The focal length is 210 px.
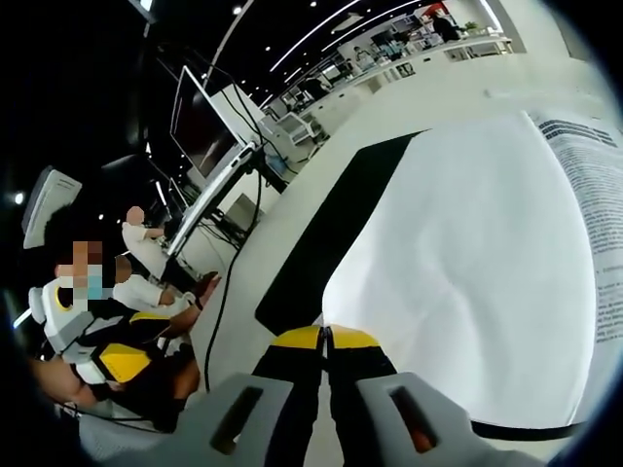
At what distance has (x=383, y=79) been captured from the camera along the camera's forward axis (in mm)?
2208

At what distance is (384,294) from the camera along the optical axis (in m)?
0.133

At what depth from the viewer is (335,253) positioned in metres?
0.203

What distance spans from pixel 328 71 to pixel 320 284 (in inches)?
232.87

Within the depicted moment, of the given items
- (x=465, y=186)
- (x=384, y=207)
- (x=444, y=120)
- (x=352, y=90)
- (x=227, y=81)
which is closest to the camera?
(x=465, y=186)

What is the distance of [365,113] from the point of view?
531 mm

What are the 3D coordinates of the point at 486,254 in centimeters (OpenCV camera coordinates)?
(10.3, 1.0, 9.7)

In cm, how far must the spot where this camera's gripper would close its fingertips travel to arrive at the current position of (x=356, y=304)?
3.0

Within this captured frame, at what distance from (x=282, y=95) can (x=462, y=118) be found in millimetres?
5518

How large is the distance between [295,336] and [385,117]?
0.472 meters

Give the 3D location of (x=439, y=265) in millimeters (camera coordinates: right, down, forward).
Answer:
(79, 18, 118)

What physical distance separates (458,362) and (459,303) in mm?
35

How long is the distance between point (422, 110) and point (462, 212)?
0.303 m

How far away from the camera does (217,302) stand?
316 mm

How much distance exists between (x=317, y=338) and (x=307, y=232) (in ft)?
0.602

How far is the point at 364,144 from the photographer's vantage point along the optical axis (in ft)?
1.157

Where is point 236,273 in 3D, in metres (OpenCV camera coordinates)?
(-0.147, 0.063, 0.336)

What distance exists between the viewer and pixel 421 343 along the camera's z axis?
95mm

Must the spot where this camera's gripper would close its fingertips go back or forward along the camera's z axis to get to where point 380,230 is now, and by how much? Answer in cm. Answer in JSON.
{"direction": "forward", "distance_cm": 5.1}

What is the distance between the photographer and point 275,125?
3025 millimetres

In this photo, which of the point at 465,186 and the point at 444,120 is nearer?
the point at 465,186

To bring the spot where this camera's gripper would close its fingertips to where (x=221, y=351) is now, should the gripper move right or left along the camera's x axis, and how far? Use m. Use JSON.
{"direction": "left", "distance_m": 0.130}

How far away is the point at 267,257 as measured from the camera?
29.9cm

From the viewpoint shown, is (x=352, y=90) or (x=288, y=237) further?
(x=352, y=90)

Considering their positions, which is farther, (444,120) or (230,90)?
(230,90)

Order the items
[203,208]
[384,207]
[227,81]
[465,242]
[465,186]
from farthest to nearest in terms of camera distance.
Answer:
[227,81], [203,208], [384,207], [465,186], [465,242]

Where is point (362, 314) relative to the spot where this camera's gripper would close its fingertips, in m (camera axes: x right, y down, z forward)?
(0.025, -0.009, 0.006)
